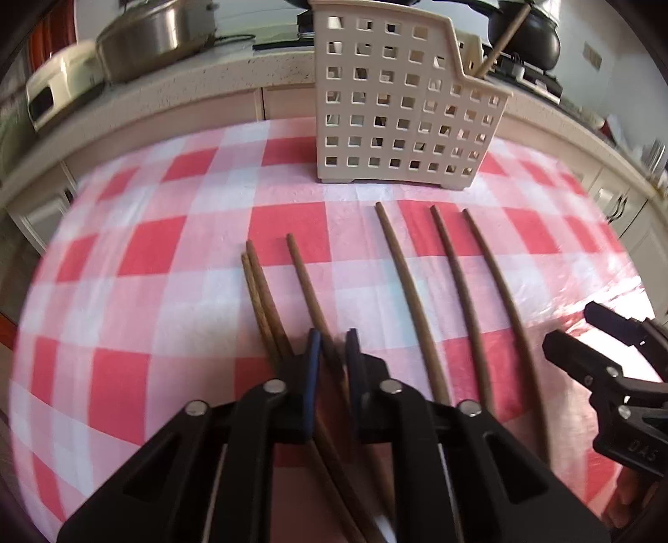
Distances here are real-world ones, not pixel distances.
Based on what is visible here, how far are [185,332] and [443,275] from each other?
0.538 feet

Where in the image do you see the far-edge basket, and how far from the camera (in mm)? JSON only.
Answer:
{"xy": [401, 105], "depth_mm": 145}

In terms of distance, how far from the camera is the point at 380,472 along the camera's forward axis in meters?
0.094

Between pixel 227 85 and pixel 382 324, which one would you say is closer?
pixel 382 324

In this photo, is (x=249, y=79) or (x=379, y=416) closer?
(x=379, y=416)

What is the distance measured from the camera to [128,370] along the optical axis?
0.369 feet

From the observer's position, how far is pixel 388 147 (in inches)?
6.90

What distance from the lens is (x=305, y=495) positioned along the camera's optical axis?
8.7 cm

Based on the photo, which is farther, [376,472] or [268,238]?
[268,238]

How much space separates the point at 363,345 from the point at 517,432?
11.1 centimetres

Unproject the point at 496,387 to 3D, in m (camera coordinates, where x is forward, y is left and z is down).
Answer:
(0.116, -0.094, 0.065)

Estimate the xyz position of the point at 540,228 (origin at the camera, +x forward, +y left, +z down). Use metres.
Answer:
(0.194, -0.208, -0.047)

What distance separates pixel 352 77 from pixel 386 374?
0.167 meters

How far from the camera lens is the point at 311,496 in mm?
87

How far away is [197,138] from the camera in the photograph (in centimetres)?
26.3

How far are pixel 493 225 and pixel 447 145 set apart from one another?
7.9 centimetres

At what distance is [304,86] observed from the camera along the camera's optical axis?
23.8 centimetres

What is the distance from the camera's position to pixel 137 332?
0.417 ft
